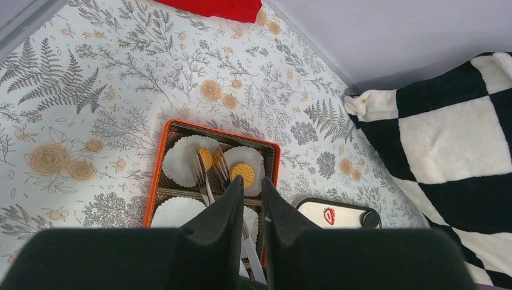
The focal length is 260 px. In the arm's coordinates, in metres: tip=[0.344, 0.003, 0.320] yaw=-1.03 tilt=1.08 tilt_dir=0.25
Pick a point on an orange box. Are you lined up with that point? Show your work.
Orange box: at (164, 190)
Where the gripper would land if lowered straight down: (166, 181)
Offset right in the image: about -0.005 m
Offset up in the image: about -0.014 m
Image right, in the arm's axes = (cos(yaw), sin(yaw)) = (cos(-1.03), sin(-1.03)) = (0.515, -0.857)
Image up, in the arm's axes = (-sin(yaw), cos(yaw)) = (0.857, 0.515)
Move = offset right * image right + offset up * image up = -0.005 * (0.515, -0.857) + (-0.014) * (0.857, 0.515) = (-0.015, -0.003) m
Target = tip + move = (0.344, 0.003) + (-0.015, -0.003) = (0.329, 0.000) m
Distance to move = sqrt((-0.015)^2 + (-0.003)^2) = 0.015 m
Lined up (within 0.02 m)? 0.015 < 0.02, so yes
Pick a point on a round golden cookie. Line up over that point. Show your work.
Round golden cookie: at (240, 168)
Where the gripper would land if lowered straight down: (166, 181)
Offset right in the image: about 0.127 m
Offset up in the image: about 0.023 m
Image right, in the arm's axes = (cos(yaw), sin(yaw)) = (cos(-1.03), sin(-1.03)) = (0.515, -0.857)
Image up, in the arm's axes = (-sin(yaw), cos(yaw)) = (0.857, 0.515)
Move = offset right * image right + offset up * image up = 0.127 * (0.515, -0.857) + 0.023 * (0.857, 0.515) = (0.085, -0.097) m
Target = tip + move = (0.344, 0.003) + (0.085, -0.097) = (0.429, -0.094) m
Distance to move = sqrt(0.085^2 + (-0.097)^2) = 0.129 m
Lined up to begin with (within 0.02 m)? 0.129 >= 0.02, so no
